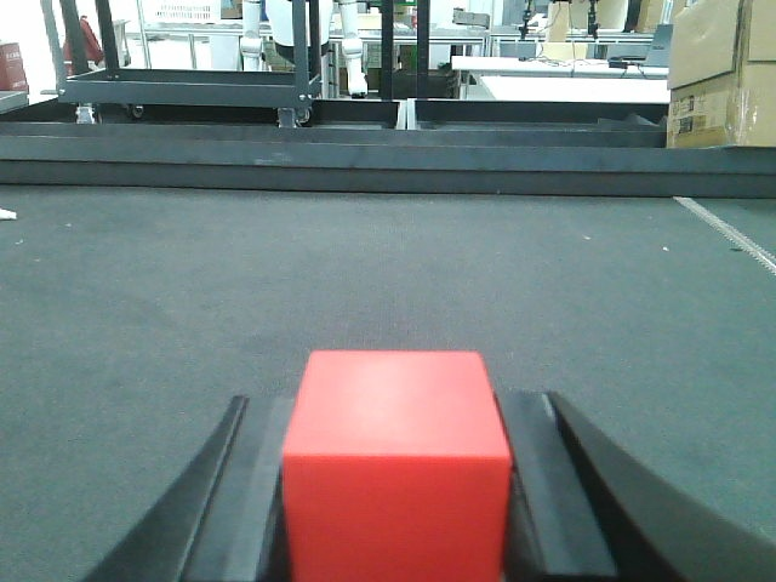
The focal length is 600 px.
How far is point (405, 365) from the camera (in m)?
0.109
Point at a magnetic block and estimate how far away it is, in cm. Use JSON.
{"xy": [395, 467], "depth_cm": 8.7}
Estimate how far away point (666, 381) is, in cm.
51.1
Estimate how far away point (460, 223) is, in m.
0.850
